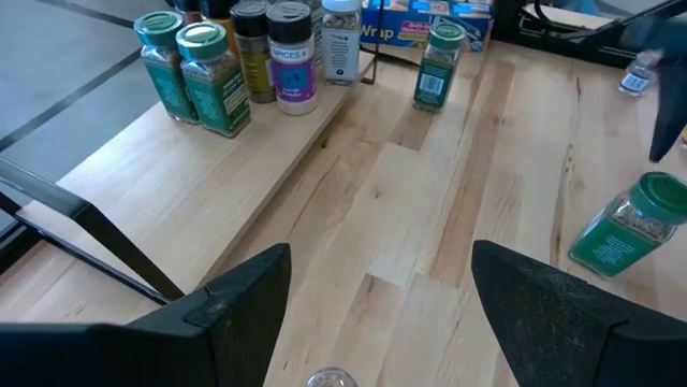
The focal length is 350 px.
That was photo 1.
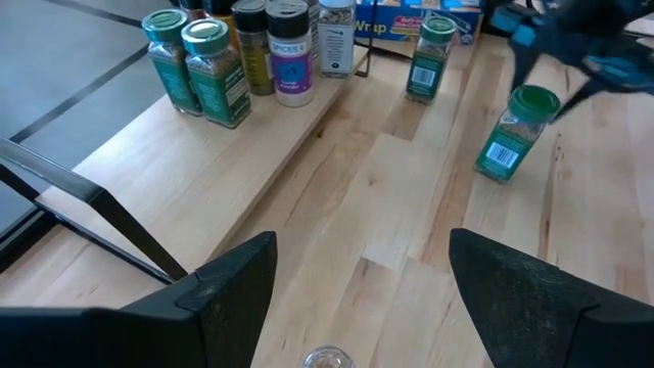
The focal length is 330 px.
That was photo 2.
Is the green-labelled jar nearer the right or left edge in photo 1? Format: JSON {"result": "right"}
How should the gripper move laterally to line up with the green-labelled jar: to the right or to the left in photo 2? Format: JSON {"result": "right"}
